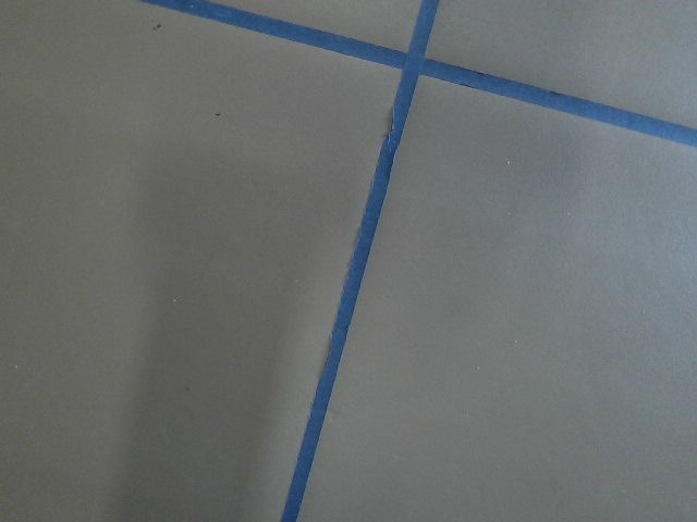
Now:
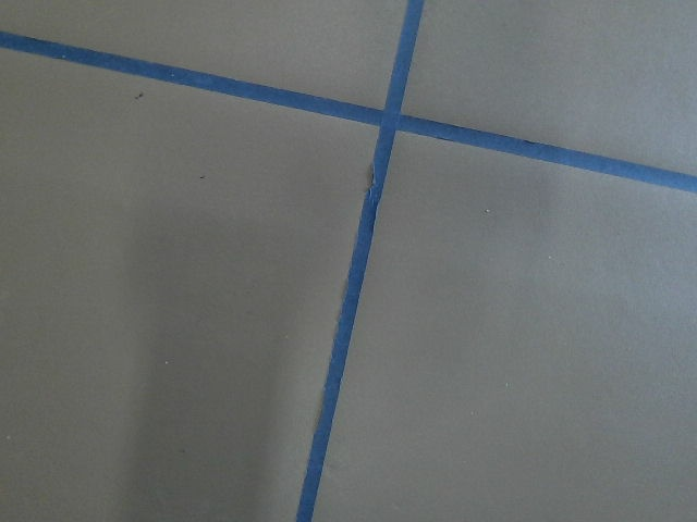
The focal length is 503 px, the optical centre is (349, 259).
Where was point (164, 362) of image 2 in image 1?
[173, 300]
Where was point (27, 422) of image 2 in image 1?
[35, 352]
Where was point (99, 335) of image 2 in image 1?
[109, 270]
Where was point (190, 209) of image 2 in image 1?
[204, 146]
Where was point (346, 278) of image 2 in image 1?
[359, 225]
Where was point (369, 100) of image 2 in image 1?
[393, 41]
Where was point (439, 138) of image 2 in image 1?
[463, 85]
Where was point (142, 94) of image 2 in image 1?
[160, 24]
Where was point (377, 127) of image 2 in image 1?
[399, 70]
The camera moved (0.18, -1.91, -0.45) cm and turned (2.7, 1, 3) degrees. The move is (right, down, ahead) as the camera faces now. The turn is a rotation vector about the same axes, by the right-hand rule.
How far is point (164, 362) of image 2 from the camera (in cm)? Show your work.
Match in image 1: (173, 300)
Lens distortion: small
Corrected for the turn = (173, 300) rotated by (-2.7, -1, -3) degrees = (165, 334)
Disparity in y = 334 - 362 = -28 px
Pixels from centre = 334 - 259 = 75 px
Depth = (focal length * move down - pixels from centre * move ahead) / disparity = (503 * (-1.91) - 75 * (-0.45)) / (-28) = (-960.73 - (-33.75)) / (-28) = -926.98 / (-28) = 33.1 cm
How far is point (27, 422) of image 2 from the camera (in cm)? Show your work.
Match in image 1: (35, 352)
Lens distortion: small
Corrected for the turn = (35, 352) rotated by (-2.7, -1, -3) degrees = (25, 395)
Disparity in y = 395 - 422 = -27 px
Pixels from centre = 395 - 259 = 136 px
Depth = (focal length * move down - pixels from centre * move ahead) / disparity = (503 * (-1.91) - 136 * (-0.45)) / (-27) = (-960.73 - (-61.2)) / (-27) = -899.53 / (-27) = 33.3 cm
